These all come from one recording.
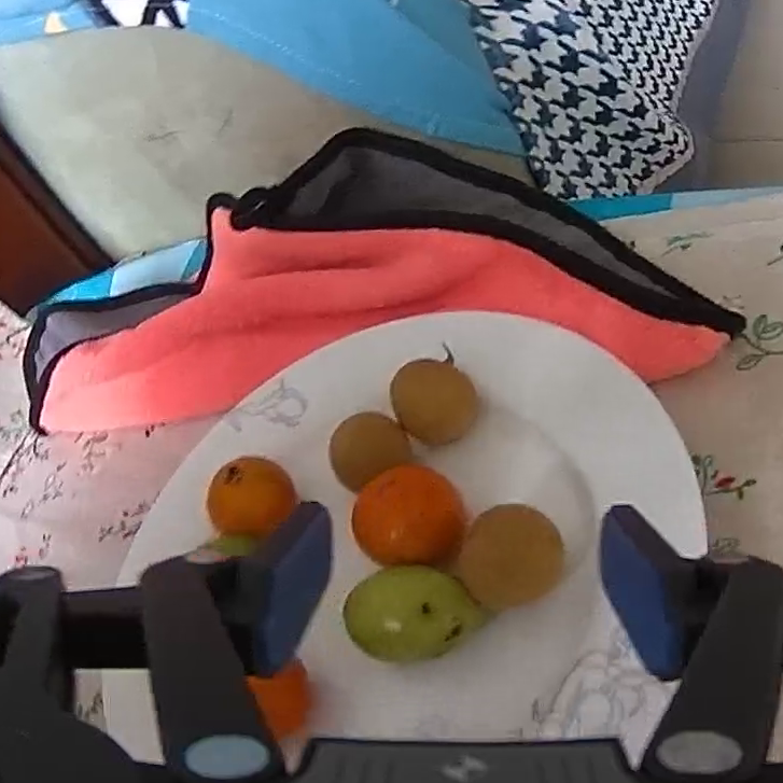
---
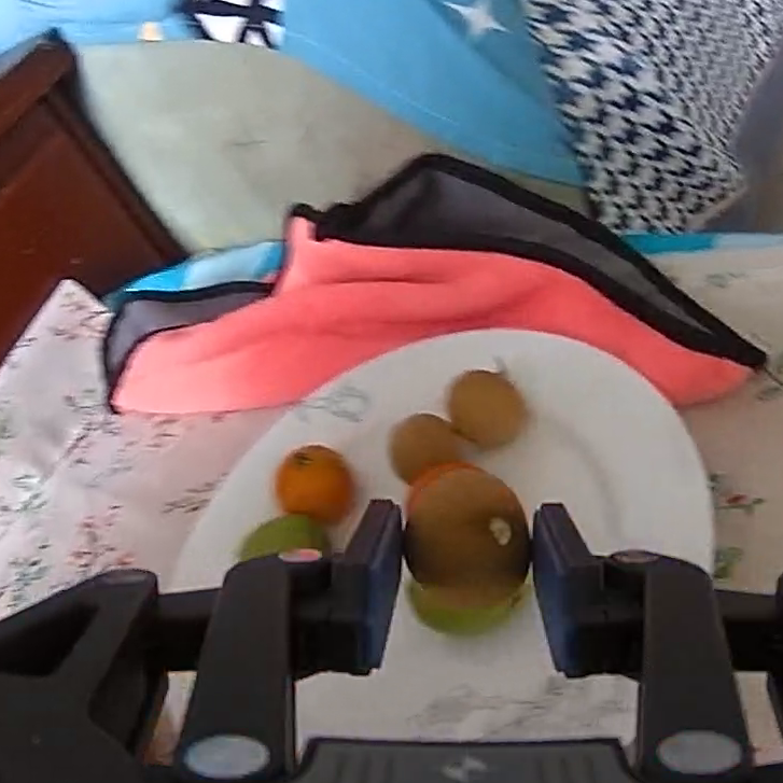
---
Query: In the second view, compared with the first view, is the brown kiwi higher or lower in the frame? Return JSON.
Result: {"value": "higher"}
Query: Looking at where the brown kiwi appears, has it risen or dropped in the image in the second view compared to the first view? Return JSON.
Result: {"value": "risen"}
